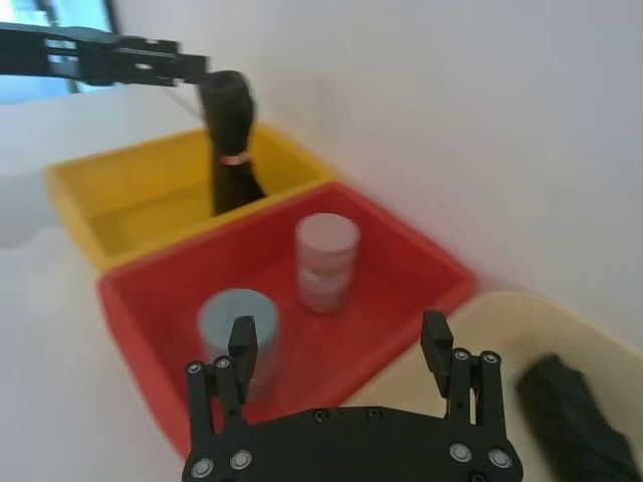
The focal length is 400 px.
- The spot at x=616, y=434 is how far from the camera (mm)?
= 259
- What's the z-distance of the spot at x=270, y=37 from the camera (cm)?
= 42.7
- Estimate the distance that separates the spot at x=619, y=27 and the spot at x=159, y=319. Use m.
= 0.366
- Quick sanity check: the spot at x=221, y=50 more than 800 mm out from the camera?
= no
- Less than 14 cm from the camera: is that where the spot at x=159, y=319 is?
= no
